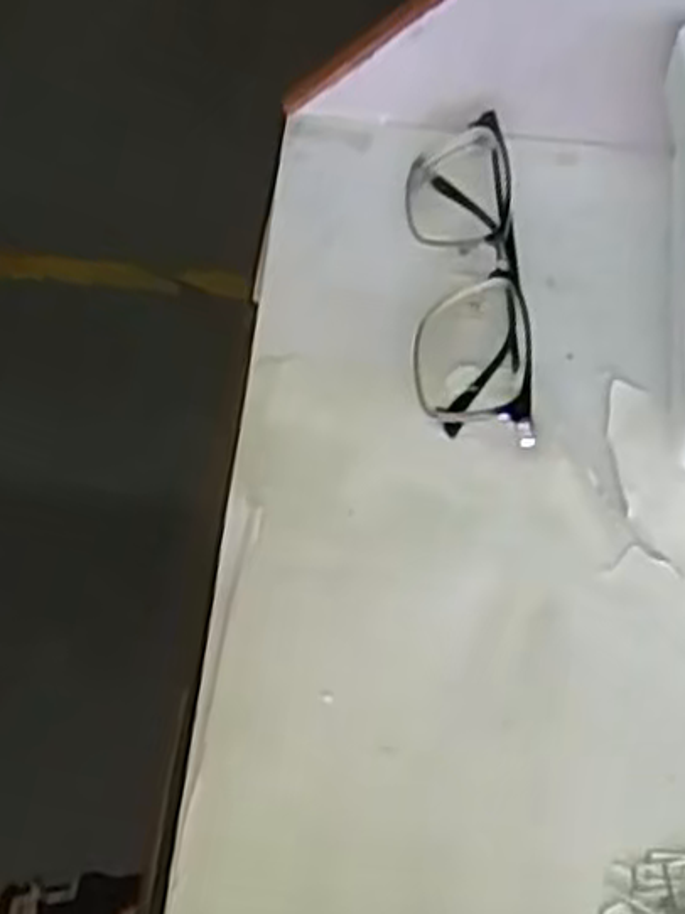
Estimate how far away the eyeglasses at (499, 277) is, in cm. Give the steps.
Edge pixels: (470, 123), (487, 418)
Physical size ≈ 10.7 cm
Size in pixels = √((487 − 470)² + (418 − 123)²) = 295 px
Focal length ≈ 1260 px
Depth = focal length × physical size ÷ size in pixels = 1260 × 10.7 ÷ 295 = 45.7 cm
